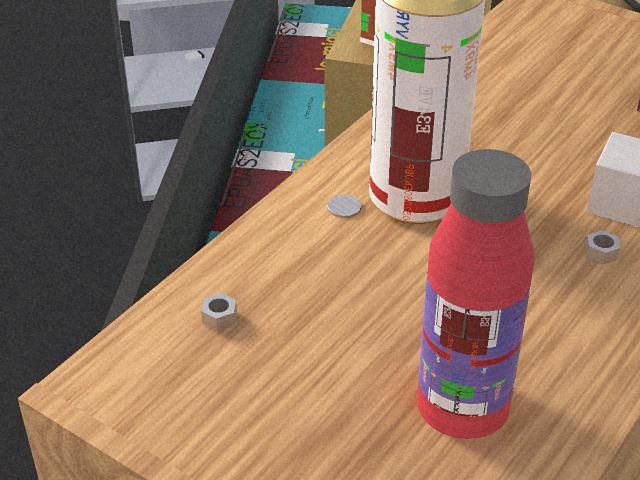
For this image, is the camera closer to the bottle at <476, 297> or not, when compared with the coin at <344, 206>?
Yep.
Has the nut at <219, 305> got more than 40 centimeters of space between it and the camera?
Yep.
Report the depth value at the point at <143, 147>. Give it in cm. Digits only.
271.3
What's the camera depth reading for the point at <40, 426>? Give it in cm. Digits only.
51.4
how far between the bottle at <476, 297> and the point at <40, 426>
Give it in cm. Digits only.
21.4
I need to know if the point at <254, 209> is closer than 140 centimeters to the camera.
Yep.
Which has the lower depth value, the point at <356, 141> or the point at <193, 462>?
point at <193, 462>
